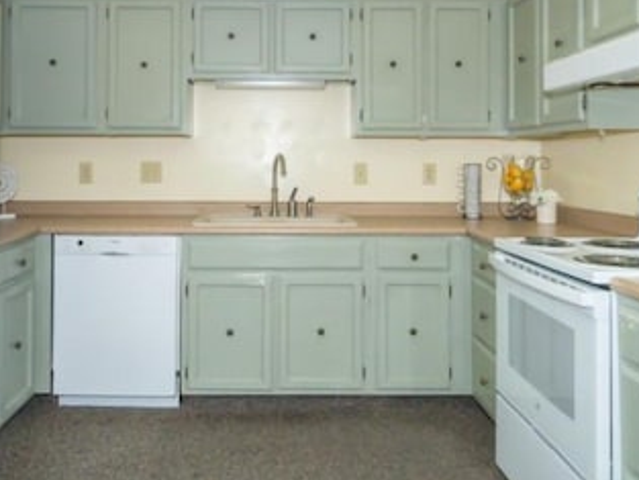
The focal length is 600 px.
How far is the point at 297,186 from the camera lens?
3394 millimetres

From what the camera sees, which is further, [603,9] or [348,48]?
[348,48]

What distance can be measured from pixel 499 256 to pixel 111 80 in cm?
209

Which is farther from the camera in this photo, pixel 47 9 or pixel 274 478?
pixel 47 9

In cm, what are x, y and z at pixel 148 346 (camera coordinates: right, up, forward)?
(-83, -50, 288)

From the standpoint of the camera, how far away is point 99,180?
3.29m

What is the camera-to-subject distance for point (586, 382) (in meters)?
1.79

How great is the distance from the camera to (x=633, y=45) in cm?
174

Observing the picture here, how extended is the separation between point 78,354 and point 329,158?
1.68 metres

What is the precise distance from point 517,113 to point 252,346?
1757 mm

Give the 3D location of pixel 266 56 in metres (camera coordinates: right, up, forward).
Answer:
(-0.29, 0.98, 3.07)

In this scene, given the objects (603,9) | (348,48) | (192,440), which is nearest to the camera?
(603,9)

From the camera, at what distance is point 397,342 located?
9.94ft

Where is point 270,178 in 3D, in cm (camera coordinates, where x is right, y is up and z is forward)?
(-29, 36, 339)

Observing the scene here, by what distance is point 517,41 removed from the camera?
120 inches

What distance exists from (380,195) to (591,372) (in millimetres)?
1846

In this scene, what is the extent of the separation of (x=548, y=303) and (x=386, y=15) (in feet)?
5.95

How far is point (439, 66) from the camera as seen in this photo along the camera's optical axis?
3174 mm

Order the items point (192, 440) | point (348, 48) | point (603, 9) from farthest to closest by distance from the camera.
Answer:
point (348, 48) > point (192, 440) > point (603, 9)

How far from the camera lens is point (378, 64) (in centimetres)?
314

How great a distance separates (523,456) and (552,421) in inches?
11.7

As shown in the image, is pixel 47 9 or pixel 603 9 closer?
pixel 603 9

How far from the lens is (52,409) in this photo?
2862mm
